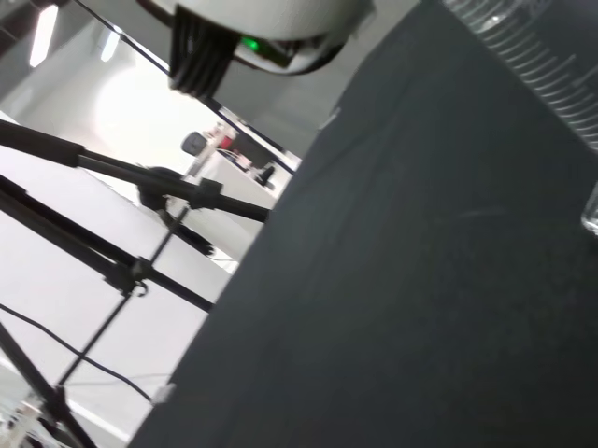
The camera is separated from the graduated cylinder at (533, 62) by 150 millimetres.
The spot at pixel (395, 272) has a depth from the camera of 294 millimetres.
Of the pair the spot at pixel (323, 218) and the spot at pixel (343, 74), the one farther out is the spot at pixel (343, 74).
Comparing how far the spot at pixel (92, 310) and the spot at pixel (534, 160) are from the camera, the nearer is the spot at pixel (534, 160).
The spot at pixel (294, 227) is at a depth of 538 millimetres.
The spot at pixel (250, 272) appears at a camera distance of 570 millimetres.
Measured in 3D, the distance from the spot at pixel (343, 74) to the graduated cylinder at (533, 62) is 1918 millimetres.
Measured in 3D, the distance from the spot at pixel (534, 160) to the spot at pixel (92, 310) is 2037 millimetres.
